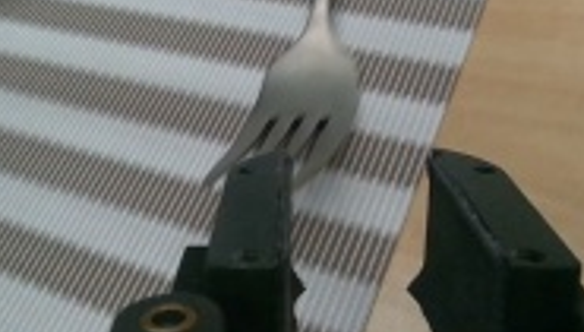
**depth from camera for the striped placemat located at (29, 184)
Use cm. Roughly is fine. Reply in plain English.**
Looking through the camera, the striped placemat located at (29, 184) is about 17 cm away.

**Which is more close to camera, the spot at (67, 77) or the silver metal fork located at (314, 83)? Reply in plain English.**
Of the spot at (67, 77) and the silver metal fork located at (314, 83), the one in front from the camera's view is the silver metal fork located at (314, 83).

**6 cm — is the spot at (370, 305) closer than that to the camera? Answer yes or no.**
No

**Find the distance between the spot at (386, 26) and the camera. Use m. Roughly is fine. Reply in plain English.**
The spot at (386, 26) sits 0.17 m from the camera.

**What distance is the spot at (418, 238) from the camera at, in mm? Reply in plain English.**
From where the picture was taken, the spot at (418, 238) is about 137 mm away.

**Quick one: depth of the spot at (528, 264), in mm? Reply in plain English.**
Relative to the camera, the spot at (528, 264) sits at a depth of 72 mm.

